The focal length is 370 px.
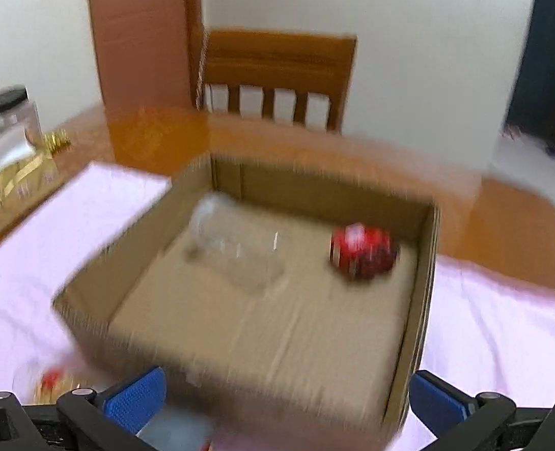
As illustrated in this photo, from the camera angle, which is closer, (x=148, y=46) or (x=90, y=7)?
(x=90, y=7)

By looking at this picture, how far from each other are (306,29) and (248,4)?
37.4 cm

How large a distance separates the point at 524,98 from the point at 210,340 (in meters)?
3.950

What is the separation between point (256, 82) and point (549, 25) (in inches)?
137.44

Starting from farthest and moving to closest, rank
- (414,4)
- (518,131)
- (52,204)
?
(518,131) > (414,4) > (52,204)

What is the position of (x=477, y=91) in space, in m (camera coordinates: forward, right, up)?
(1.729, 1.040, 0.749)

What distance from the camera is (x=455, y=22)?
1.555m

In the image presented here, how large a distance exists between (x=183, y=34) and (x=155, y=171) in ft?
6.192

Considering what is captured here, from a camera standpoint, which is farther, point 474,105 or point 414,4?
point 474,105

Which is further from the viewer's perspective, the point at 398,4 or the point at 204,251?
the point at 398,4

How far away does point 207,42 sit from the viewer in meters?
0.841

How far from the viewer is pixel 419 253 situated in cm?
35.7

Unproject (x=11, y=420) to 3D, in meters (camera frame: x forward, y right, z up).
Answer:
(0.062, -0.062, -0.041)

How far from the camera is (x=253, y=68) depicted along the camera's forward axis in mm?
846

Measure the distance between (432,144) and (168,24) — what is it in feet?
5.393

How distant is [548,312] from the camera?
32.5 cm

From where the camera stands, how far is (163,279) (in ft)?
1.122

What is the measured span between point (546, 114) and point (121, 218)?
4.038 metres

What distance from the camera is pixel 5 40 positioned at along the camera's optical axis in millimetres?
975

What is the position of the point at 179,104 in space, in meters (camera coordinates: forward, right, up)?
(2.224, -0.600, 0.764)

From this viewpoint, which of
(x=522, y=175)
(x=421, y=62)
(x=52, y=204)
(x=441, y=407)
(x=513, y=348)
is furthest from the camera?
(x=522, y=175)

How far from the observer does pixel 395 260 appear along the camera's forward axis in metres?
0.344

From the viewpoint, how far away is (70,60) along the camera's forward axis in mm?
1286
